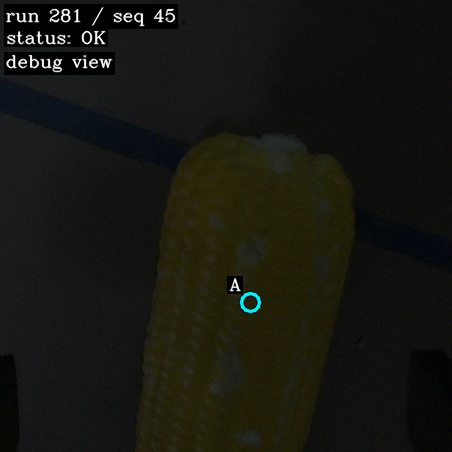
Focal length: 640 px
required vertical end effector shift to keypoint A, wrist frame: Up 17 millimetres.
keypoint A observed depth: 158 millimetres.
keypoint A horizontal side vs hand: Right.
